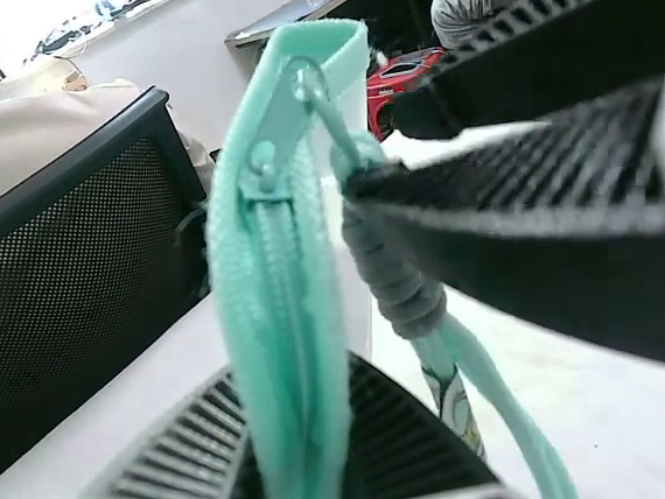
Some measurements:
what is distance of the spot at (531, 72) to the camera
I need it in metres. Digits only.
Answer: 0.098
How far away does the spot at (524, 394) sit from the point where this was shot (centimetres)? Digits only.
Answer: 25.9
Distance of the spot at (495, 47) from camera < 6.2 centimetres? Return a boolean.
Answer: false
